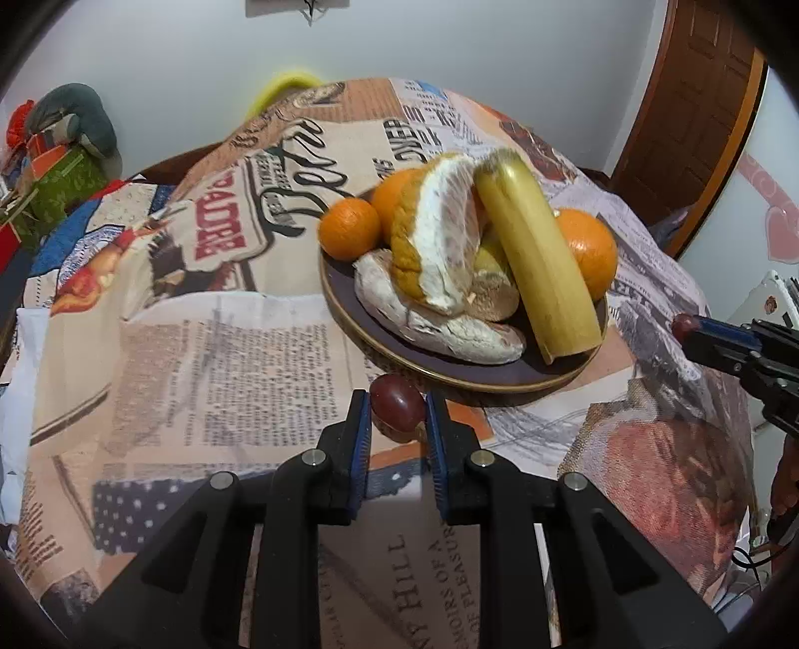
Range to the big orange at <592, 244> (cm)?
~15.0 centimeters.

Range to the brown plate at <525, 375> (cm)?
~14.2 centimeters.

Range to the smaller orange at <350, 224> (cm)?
~16.0 centimeters.

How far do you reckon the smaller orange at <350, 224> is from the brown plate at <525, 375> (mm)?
~120 millimeters.

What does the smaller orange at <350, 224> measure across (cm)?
~3.6 centimeters.

